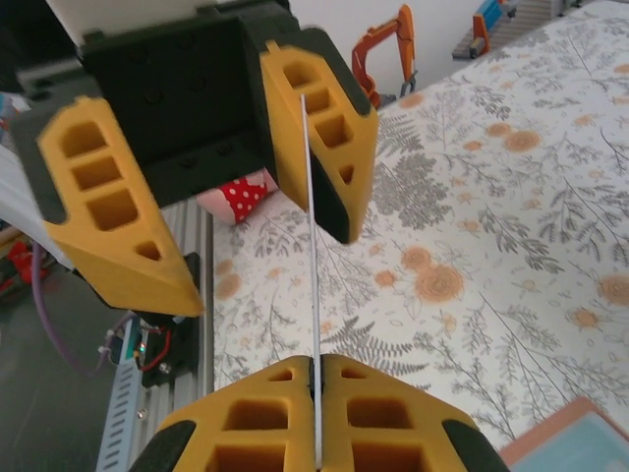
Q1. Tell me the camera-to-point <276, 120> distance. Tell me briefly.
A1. That's 136 mm.

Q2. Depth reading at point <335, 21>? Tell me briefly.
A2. Depth: 627 mm.

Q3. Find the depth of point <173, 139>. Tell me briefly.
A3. Maybe 150 mm.

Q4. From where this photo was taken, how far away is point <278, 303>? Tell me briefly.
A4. I'd estimate 449 mm.

